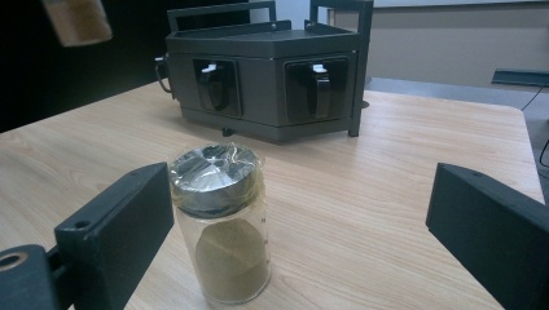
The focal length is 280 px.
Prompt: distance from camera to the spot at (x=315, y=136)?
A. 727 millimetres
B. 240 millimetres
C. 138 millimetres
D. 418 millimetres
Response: D.

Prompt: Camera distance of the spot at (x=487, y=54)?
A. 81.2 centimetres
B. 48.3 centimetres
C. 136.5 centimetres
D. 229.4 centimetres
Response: C.

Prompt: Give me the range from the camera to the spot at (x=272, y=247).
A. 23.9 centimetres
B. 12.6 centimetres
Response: A.

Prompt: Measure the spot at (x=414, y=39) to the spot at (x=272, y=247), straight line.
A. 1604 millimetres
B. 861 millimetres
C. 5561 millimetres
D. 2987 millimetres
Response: A.

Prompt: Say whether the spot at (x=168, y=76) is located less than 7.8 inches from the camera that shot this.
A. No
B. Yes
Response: A.

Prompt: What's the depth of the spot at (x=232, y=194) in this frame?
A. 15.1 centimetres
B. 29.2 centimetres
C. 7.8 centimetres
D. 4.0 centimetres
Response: A.

